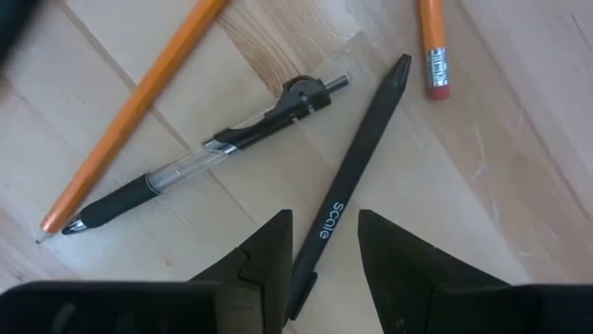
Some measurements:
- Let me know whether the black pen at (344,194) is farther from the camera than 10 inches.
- no
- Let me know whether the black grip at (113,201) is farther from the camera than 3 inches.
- yes
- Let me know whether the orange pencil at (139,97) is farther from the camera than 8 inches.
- no
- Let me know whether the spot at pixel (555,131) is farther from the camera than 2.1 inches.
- yes
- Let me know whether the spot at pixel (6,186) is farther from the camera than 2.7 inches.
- yes
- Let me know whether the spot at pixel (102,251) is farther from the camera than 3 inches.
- yes
